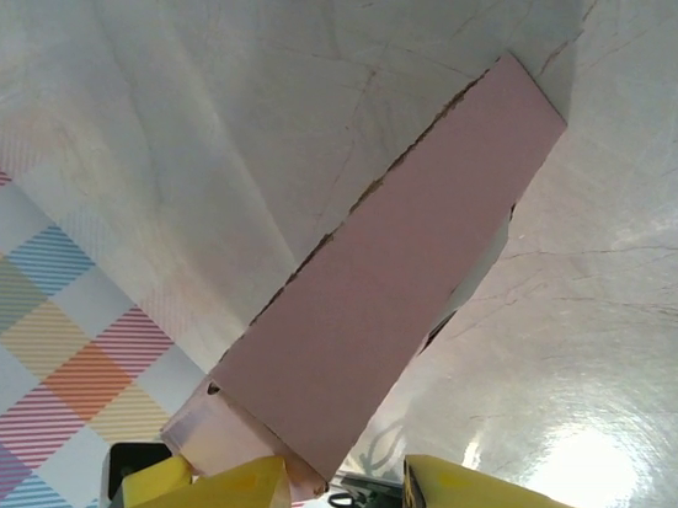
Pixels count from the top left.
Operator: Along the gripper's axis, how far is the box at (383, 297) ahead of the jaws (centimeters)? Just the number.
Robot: 2.7
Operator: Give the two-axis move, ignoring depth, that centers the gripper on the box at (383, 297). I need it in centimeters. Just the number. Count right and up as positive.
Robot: [0.8, 2.6]
